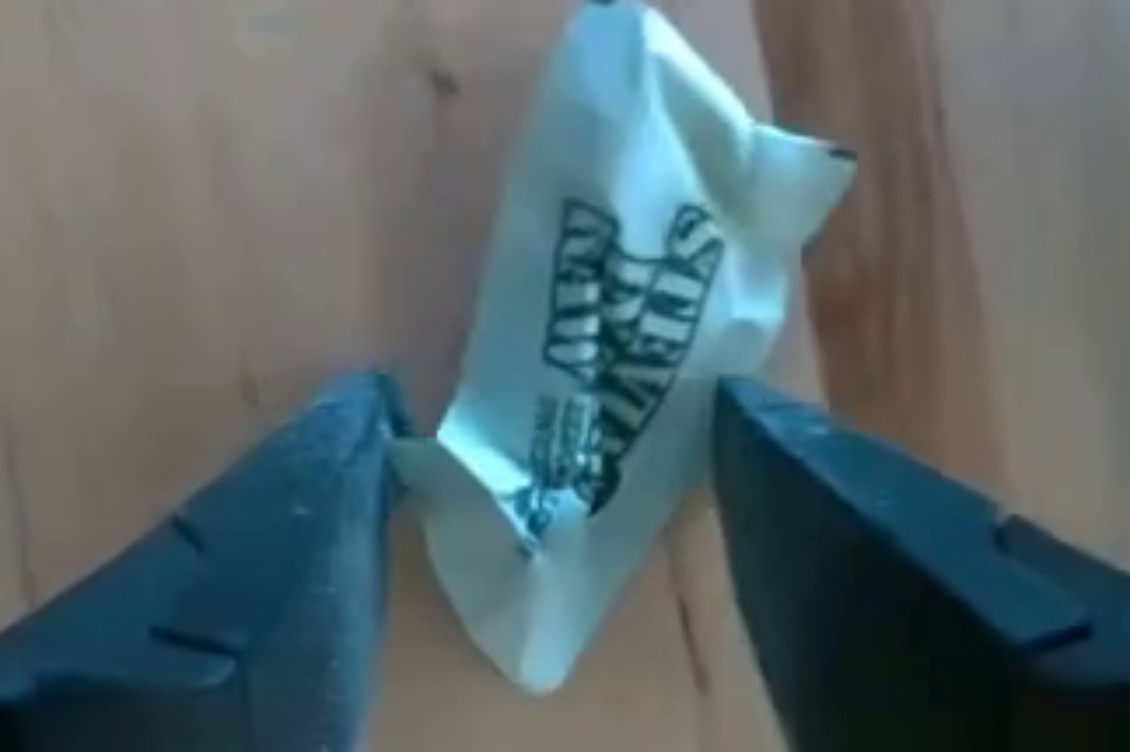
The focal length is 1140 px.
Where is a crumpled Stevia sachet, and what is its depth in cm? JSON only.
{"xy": [620, 323], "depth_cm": 9.4}
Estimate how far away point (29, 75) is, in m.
0.10
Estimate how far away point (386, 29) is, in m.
0.10
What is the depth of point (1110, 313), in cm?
10.4
